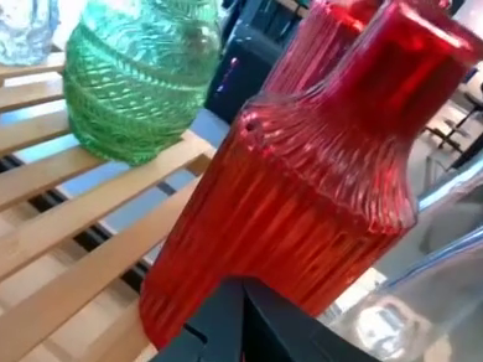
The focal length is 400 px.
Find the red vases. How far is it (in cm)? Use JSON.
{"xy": [300, 211], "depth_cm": 10.7}
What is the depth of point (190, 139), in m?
0.267
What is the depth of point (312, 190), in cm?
10.2
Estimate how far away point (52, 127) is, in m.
0.210
